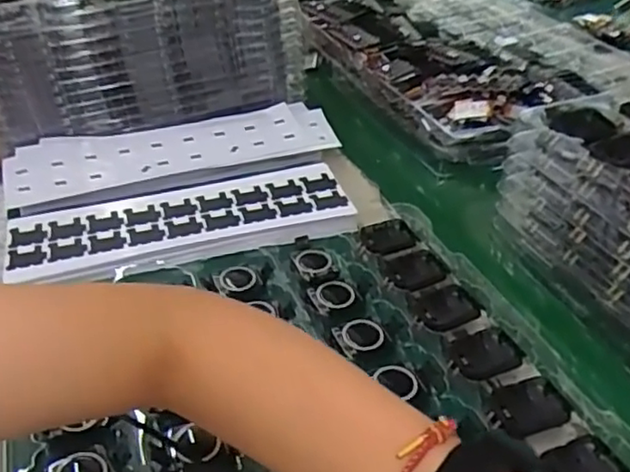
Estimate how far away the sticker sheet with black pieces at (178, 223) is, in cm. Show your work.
Opposite edges: (5, 255), (345, 193)
Actual size ≈ 30.8 cm
Size in the image = √((345 − 5)² + (255 − 193)²) = 346 px
Focal length ≈ 660 px
Depth = focal length × actual size / size in the image = 660 × 30.8 / 346 = 58.8 cm
